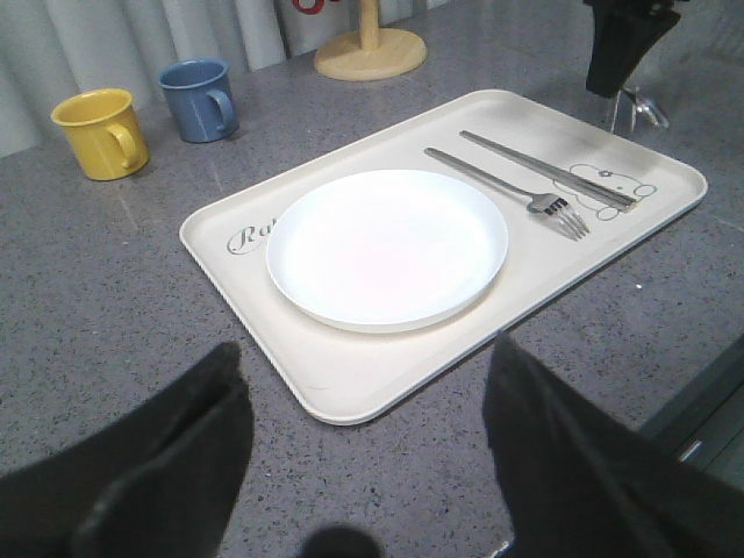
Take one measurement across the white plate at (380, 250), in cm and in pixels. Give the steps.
Physical size ≈ 18.0 cm
Edges: (266, 251), (506, 251)
Size in pixels = 506 − 266 = 240 px
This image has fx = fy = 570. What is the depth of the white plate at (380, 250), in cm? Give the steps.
Distance = focal length × physical size ÷ size in pixels = 570 × 18.0 ÷ 240 = 42.8 cm
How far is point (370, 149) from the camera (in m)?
0.576
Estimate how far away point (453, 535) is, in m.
0.284
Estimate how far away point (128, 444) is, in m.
0.075
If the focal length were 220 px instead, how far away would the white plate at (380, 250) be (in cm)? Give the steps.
Distance = focal length × physical size ÷ size in pixels = 220 × 18.0 ÷ 240 = 16.5 cm
